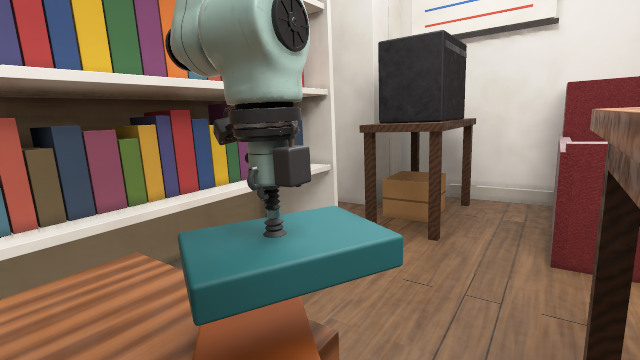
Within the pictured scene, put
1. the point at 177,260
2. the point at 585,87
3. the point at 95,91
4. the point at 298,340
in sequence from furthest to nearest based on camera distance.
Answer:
the point at 585,87
the point at 177,260
the point at 95,91
the point at 298,340

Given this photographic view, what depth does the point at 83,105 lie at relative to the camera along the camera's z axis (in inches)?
56.35

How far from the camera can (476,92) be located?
2.883 metres

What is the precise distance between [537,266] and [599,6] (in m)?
2.004

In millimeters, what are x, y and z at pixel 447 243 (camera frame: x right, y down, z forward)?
(780, 388, 2014)

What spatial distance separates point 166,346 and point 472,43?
317.5 cm

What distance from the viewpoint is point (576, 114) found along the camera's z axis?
7.285 ft

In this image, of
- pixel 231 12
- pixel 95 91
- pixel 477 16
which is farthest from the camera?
pixel 477 16

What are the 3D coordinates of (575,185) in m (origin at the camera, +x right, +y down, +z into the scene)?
(1.191, 0.026, 1.535)

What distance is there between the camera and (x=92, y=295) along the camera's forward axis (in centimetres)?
52.1

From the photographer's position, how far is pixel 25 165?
94.3 cm

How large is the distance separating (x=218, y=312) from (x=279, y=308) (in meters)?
0.187

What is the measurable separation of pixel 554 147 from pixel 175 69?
2792 mm

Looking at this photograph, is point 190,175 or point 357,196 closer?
point 190,175

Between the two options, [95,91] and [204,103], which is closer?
[95,91]

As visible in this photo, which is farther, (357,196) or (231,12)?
(357,196)

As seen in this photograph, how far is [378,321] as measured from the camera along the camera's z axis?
128.4 centimetres

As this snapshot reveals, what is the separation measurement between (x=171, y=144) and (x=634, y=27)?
3.040 m

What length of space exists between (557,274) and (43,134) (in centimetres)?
215.2

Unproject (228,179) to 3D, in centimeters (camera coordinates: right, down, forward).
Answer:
(-42.1, -0.2, 151.5)

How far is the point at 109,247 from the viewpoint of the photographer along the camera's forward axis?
155.6 cm

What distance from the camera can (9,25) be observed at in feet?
2.890

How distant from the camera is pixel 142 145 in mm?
1188
